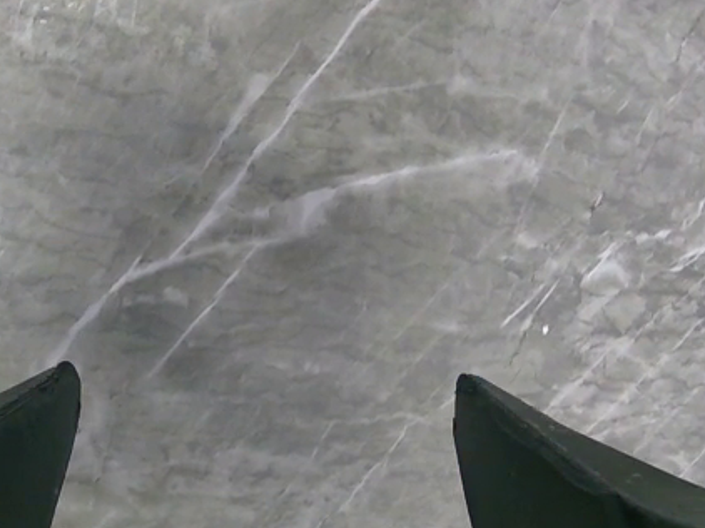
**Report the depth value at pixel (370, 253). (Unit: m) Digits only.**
0.241

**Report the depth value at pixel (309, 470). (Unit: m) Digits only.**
0.258

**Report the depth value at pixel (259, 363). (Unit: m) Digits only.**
0.236

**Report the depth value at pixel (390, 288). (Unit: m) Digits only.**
0.248

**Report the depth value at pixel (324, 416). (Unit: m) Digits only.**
0.254

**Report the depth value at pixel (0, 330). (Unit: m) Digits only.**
0.196

